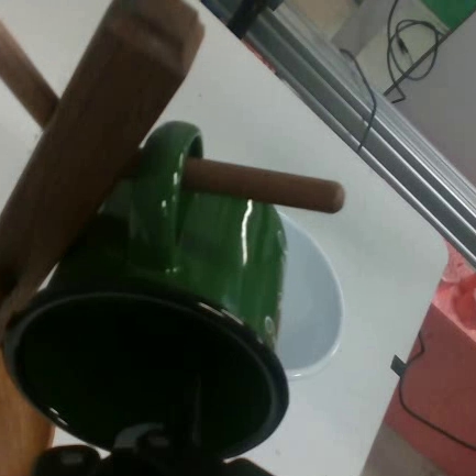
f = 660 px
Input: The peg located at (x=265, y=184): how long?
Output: 4.6 cm
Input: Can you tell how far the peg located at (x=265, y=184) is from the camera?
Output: 18.5 cm
